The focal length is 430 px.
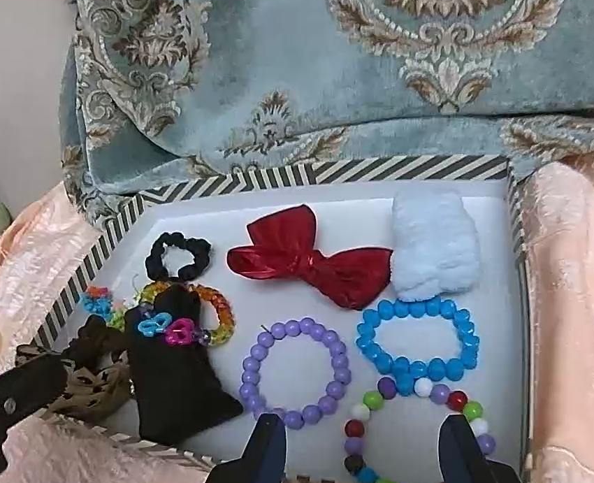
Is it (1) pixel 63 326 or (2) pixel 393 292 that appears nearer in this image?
(2) pixel 393 292

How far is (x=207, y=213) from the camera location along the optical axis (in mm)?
386

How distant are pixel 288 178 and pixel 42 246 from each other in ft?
1.164

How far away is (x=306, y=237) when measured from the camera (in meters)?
0.286

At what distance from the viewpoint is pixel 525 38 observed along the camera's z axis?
0.993 ft

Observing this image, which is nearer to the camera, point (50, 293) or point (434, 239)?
point (434, 239)

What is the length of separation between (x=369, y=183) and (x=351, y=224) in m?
0.036

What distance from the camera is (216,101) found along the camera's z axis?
0.440 meters

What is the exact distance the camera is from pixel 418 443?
6.84 inches

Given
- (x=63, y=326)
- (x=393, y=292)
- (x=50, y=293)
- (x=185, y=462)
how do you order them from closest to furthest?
1. (x=185, y=462)
2. (x=393, y=292)
3. (x=63, y=326)
4. (x=50, y=293)

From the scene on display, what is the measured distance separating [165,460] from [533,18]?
423 mm

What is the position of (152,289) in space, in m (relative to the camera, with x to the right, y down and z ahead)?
(-0.096, 0.028, 0.273)

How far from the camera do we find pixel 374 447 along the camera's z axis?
0.587 feet

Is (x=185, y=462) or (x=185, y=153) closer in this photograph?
(x=185, y=462)

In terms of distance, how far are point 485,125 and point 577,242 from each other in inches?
6.52

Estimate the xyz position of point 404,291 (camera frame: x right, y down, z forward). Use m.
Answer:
(0.057, 0.026, 0.223)

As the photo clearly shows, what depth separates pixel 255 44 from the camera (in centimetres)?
39.6

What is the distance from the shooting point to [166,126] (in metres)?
0.465

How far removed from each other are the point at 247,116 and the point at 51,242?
0.955 feet

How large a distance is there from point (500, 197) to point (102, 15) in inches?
17.12

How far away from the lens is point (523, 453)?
0.436 ft

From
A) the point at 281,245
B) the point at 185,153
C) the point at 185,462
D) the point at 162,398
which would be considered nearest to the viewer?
the point at 185,462

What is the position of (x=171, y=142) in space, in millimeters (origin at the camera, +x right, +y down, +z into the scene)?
(-144, -116, 471)
